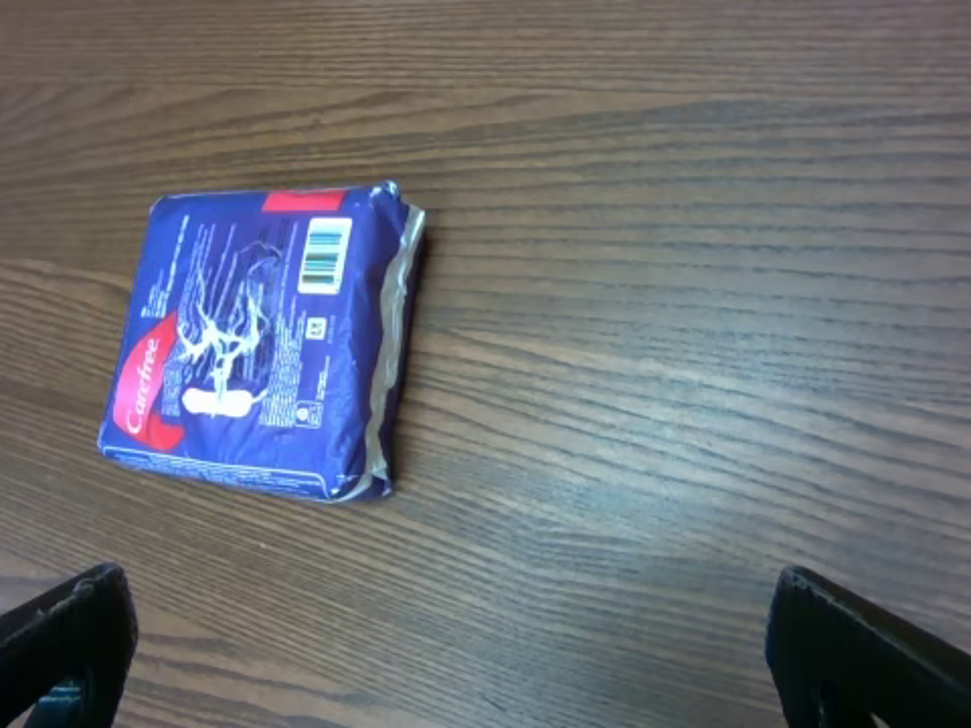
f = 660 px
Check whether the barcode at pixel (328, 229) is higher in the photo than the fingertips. Yes.
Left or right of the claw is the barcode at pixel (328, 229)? That's left.
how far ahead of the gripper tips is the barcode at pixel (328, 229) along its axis Estimated 193 millimetres.
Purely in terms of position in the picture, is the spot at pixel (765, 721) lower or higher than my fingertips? In the picture, the spot at pixel (765, 721) appears lower than the fingertips.
